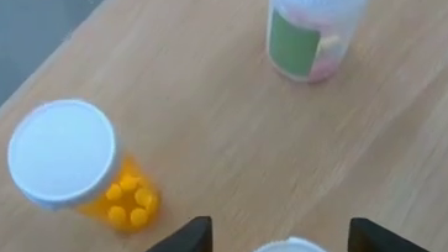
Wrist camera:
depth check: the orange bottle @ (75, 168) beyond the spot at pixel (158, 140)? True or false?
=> False.
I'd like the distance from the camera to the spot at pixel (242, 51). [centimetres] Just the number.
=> 17.6
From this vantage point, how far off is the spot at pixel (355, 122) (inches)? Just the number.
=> 6.3
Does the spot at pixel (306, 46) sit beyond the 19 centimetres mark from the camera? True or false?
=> False.
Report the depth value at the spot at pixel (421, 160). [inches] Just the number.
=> 6.0
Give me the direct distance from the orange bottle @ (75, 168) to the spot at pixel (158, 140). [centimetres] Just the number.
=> 6.8
